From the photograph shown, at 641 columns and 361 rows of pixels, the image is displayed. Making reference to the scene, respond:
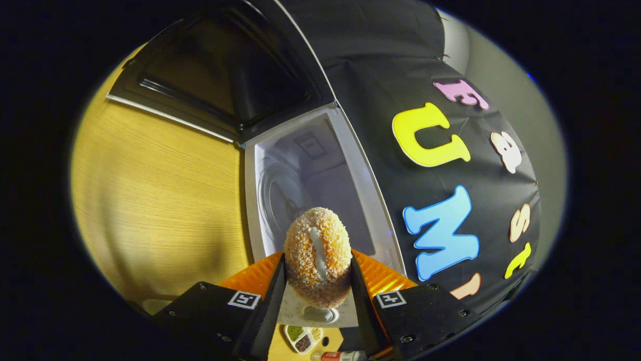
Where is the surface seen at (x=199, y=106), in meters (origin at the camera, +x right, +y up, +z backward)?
(-0.185, 0.132, -0.179)

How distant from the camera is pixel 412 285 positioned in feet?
0.230

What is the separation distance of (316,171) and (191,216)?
0.312 metres

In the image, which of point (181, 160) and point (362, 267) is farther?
point (181, 160)

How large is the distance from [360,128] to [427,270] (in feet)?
1.973

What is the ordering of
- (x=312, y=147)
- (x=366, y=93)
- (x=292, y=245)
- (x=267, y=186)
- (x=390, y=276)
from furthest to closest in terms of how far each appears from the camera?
1. (x=366, y=93)
2. (x=312, y=147)
3. (x=267, y=186)
4. (x=292, y=245)
5. (x=390, y=276)

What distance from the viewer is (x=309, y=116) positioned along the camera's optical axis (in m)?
0.261

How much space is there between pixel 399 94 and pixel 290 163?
56.0 cm

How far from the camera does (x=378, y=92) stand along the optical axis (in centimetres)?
57.4

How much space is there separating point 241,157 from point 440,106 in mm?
732

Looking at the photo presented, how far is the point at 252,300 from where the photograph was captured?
0.057 metres

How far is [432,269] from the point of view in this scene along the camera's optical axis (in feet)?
1.182

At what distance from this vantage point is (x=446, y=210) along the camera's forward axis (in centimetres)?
40.2

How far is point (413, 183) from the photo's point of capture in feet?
1.505

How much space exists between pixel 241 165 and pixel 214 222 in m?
0.147

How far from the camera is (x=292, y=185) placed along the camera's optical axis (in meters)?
0.380

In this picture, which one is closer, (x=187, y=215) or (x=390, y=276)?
(x=390, y=276)

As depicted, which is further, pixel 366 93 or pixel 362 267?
pixel 366 93

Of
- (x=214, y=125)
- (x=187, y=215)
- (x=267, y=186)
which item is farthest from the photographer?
(x=267, y=186)

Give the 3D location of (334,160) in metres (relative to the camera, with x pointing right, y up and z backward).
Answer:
(0.036, 0.056, -0.406)

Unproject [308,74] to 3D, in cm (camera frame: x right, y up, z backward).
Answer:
(-1.5, 16.8, -18.6)

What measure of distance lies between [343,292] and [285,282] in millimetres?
47

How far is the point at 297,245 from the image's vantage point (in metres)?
0.113
